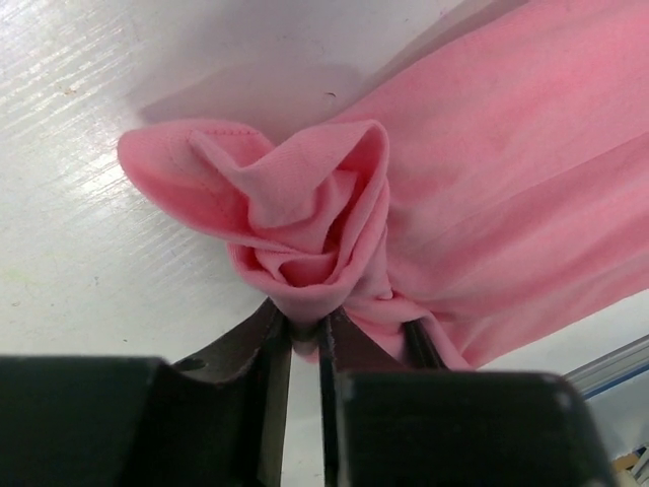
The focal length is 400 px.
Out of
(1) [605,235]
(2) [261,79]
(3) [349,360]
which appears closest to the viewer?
(3) [349,360]

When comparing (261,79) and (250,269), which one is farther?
(250,269)

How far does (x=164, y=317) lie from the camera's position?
15.1 centimetres

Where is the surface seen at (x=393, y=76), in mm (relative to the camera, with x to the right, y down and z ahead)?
(20, -48, 111)

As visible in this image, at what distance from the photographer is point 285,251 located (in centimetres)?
12.4

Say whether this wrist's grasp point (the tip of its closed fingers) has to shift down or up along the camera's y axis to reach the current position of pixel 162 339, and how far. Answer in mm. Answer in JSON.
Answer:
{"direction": "down", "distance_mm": 20}

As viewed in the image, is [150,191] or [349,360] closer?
[349,360]

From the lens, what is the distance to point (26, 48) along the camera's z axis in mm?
84

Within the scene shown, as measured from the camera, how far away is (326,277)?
0.436 feet

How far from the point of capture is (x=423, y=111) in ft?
0.390

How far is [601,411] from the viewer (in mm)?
432

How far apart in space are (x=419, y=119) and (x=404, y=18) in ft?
0.094

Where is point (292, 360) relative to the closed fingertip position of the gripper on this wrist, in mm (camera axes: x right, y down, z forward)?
(-9, 39, 48)

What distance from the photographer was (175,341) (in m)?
0.162

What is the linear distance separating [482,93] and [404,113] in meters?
0.026

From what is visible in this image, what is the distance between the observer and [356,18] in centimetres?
9.9

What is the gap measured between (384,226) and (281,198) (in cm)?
4.4

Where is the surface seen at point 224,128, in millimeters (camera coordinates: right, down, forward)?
(-26, -31, 105)

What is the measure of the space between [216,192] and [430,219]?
7.9 centimetres

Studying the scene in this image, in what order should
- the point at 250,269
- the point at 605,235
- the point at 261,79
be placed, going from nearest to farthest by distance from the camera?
the point at 261,79 → the point at 250,269 → the point at 605,235

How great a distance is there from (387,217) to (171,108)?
0.079 m

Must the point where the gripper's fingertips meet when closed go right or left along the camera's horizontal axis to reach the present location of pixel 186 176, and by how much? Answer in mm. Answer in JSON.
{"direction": "left", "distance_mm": 32}

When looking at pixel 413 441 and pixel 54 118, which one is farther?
pixel 54 118

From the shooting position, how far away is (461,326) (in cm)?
20.7

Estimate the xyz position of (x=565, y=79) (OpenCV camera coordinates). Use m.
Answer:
(0.078, -0.054, 0.127)

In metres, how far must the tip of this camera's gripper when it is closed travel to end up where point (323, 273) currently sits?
0.021

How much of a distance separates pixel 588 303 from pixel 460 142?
0.157 m
